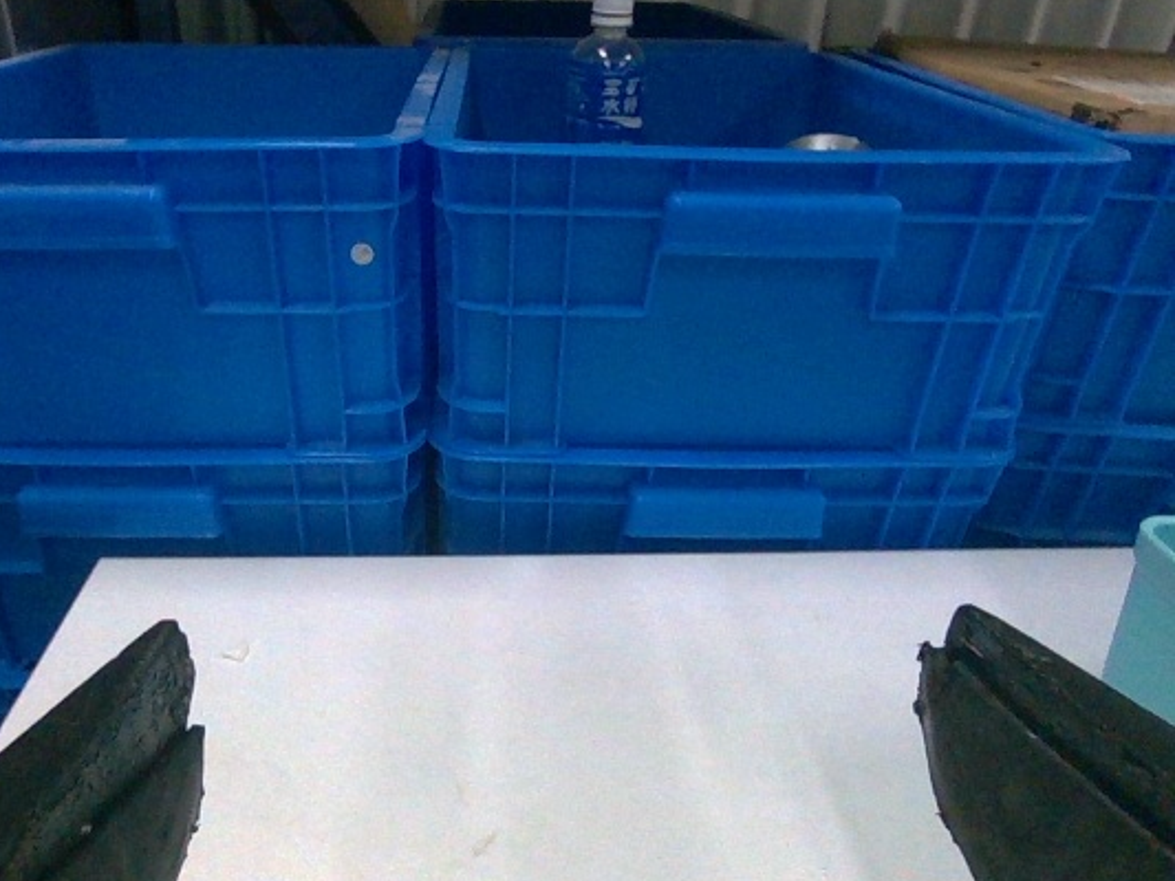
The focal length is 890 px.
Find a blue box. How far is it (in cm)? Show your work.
Position in the image: (580, 498)
Edges: (442, 496), (978, 508)
Size in pixels = √((978 − 442)² + (508 − 496)²) = 536 px
Actual size ≈ 29.6 cm
Distance = focal length × actual size ÷ size in pixels = 890 × 29.6 ÷ 536 = 49.1 cm
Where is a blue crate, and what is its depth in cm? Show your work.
Position in the image: (702, 289)
Edges: (439, 246), (1070, 246)
Size in pixels = 1070 − 439 = 631 px
Actual size ≈ 29.7 cm
Distance = focal length × actual size ÷ size in pixels = 890 × 29.7 ÷ 631 = 41.9 cm
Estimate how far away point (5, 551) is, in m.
0.49
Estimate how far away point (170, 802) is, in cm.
9.4
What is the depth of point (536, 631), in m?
0.43
